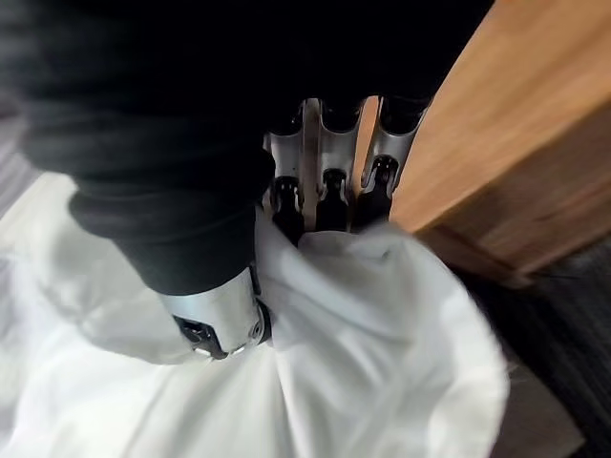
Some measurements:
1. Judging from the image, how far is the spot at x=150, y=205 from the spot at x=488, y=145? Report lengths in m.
0.287 m.
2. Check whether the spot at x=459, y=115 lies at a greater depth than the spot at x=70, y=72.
Yep.
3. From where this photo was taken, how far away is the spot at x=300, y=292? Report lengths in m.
0.109 m.
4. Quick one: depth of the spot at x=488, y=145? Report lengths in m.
0.251 m.
